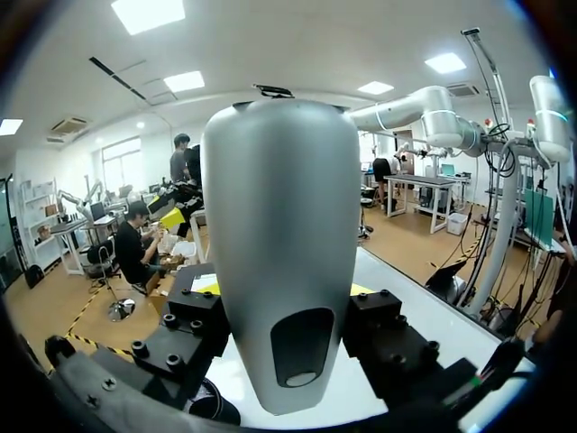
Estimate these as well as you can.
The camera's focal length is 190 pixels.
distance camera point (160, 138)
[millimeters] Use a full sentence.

The estimated depth of point (160, 138) from the camera is 4020 millimeters.

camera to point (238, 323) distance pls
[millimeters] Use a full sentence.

The camera sees point (238, 323) at a depth of 70 millimeters.

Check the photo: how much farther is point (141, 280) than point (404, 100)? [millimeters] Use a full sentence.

From the camera, point (141, 280) is more distant than point (404, 100) by 837 millimeters.

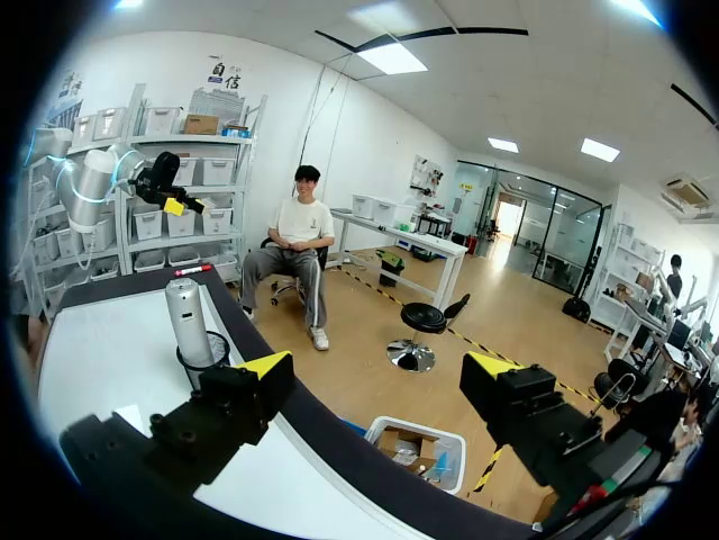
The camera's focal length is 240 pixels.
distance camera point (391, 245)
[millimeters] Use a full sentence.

The estimated depth of point (391, 245) from the camera is 4706 millimeters.

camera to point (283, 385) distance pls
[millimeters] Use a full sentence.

The camera sees point (283, 385) at a depth of 79 millimeters.

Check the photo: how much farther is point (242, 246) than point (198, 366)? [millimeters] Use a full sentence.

From the camera, point (242, 246) is more distant than point (198, 366) by 1653 millimeters.

